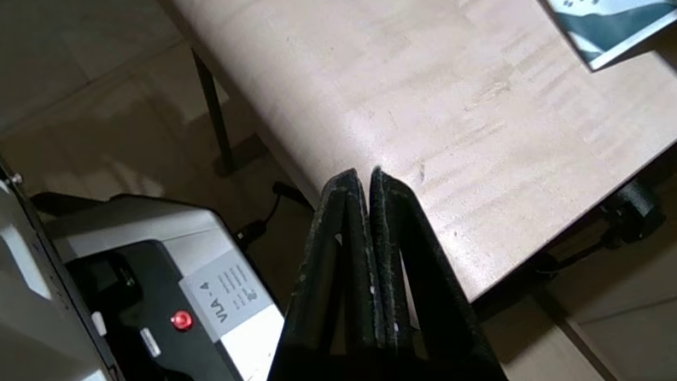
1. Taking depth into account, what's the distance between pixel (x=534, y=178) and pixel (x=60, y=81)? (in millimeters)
1187 millimeters
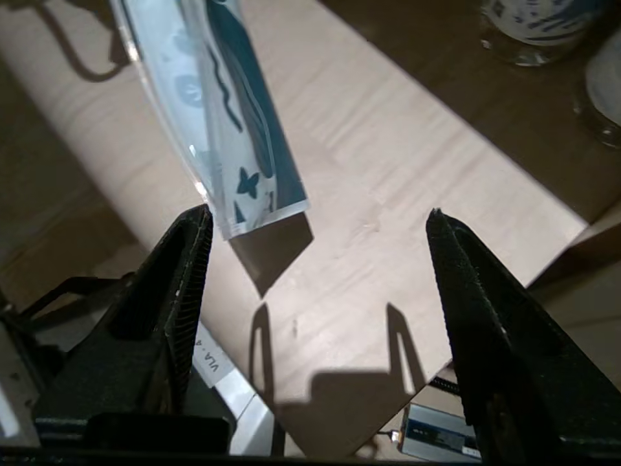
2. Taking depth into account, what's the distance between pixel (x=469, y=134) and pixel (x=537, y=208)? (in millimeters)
62 millimeters
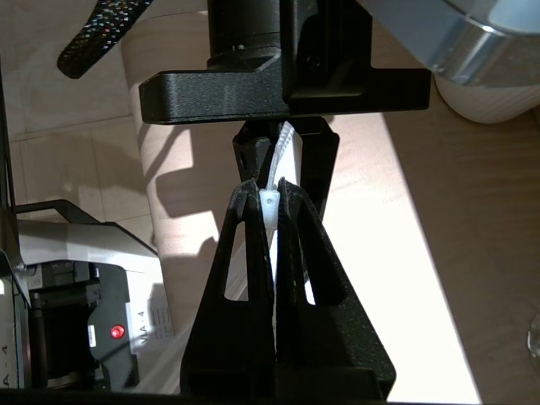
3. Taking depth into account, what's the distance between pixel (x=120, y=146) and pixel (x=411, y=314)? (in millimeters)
1016 millimeters
